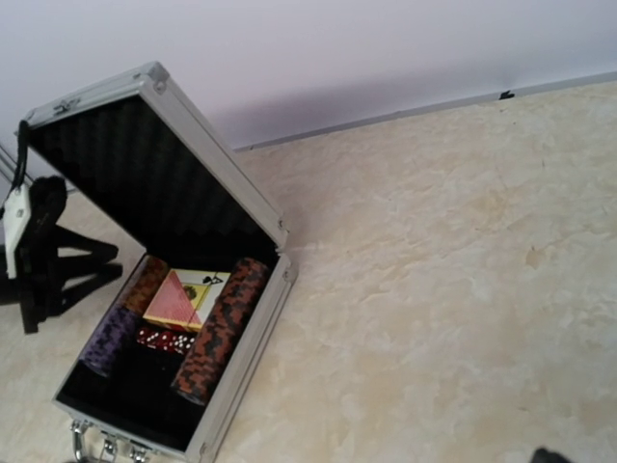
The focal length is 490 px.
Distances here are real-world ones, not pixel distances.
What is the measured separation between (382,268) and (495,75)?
29.5 cm

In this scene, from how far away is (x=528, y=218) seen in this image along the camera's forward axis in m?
0.406

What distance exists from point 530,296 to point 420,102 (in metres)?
0.334

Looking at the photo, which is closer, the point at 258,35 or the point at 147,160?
the point at 147,160

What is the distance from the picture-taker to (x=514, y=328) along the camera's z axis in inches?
13.53

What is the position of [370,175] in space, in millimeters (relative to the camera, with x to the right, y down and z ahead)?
(74, -63, 541)

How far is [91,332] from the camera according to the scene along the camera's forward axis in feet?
1.856

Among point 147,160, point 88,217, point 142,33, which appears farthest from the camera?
point 88,217

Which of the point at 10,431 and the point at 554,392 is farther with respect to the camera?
the point at 10,431

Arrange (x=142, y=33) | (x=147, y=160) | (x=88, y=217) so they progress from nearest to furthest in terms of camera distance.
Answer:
(x=147, y=160)
(x=142, y=33)
(x=88, y=217)

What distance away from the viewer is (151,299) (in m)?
0.515

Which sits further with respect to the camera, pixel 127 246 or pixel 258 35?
pixel 127 246

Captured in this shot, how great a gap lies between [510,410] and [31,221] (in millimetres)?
383

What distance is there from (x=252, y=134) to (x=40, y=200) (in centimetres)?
39.8

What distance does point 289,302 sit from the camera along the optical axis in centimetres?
46.2

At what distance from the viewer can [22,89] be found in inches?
29.56

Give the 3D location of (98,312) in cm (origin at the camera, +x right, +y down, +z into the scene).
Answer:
(-25.8, 10.1, 58.8)

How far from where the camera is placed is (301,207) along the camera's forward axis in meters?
0.555

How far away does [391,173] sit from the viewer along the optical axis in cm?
52.7

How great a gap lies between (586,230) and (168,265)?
420 mm

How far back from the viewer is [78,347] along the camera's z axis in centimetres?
55.6

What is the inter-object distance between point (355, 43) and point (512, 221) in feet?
0.966

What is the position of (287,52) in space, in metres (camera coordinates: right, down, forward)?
(-0.020, -0.226, 0.601)
